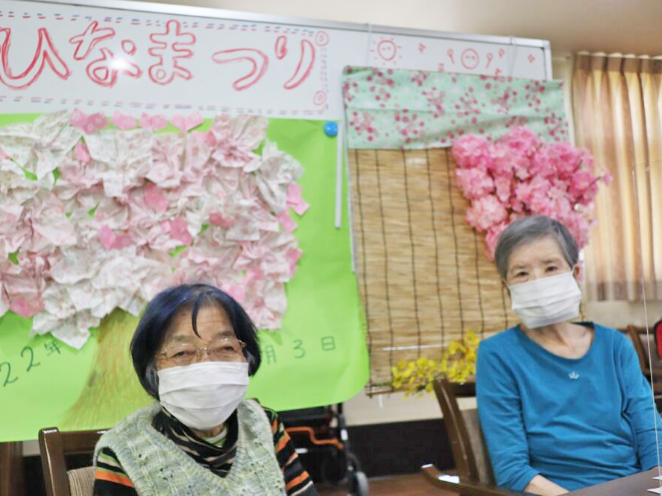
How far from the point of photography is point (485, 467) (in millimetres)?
2114

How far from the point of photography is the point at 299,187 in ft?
8.97

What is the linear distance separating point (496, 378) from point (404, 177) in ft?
3.81

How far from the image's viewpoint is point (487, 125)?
308cm

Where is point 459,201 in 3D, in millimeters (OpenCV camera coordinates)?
(559, -203, 3034)

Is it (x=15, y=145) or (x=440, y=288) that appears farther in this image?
(x=440, y=288)

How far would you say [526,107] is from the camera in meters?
3.15

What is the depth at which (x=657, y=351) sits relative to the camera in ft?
4.30

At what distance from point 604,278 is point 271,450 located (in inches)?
166

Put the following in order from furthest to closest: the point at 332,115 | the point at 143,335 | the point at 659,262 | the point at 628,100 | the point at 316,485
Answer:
the point at 628,100, the point at 316,485, the point at 332,115, the point at 143,335, the point at 659,262

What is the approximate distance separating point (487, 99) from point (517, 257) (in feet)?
3.93

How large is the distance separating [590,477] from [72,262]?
178cm

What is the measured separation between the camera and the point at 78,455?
2.86 metres

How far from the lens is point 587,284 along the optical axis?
5234mm

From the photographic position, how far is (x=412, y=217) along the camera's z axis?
2.94 metres

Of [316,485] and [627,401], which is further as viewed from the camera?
[316,485]

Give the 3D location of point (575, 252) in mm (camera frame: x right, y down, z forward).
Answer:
(751, 13, 2155)

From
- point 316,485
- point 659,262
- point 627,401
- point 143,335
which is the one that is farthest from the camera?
point 316,485

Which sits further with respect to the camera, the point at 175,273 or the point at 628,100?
the point at 628,100

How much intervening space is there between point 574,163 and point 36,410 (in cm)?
240

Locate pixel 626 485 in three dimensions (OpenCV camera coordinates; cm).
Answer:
(59, 47, 139)

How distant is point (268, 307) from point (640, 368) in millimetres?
1279

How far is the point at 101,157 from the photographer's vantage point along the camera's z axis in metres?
2.47
